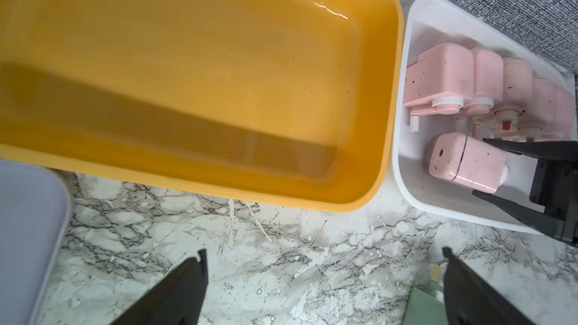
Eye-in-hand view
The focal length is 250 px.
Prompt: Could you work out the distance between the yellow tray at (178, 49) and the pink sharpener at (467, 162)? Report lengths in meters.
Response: 0.342m.

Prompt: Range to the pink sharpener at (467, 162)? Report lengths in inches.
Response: 11.8in.

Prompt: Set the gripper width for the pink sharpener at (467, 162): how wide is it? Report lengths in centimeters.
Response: 5.5cm.

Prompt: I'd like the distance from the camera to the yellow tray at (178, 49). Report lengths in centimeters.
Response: 24.7cm.

